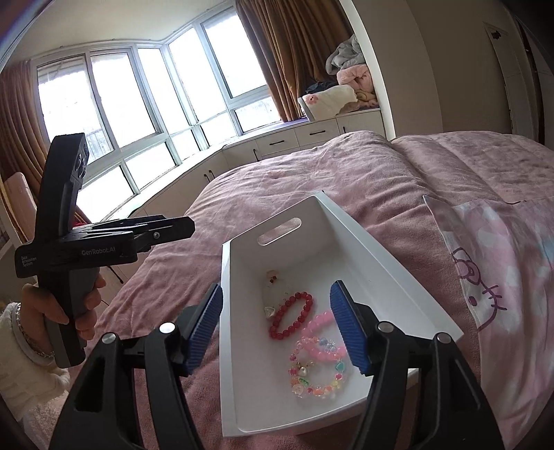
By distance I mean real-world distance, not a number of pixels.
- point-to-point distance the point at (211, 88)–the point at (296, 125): 1.38 metres
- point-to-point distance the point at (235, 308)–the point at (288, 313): 0.10 metres
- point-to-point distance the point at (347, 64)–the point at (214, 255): 1.73 metres
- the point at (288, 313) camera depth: 0.30 metres
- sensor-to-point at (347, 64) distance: 1.25 metres
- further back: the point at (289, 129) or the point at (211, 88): the point at (211, 88)
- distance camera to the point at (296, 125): 1.60 metres
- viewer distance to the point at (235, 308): 0.23 metres
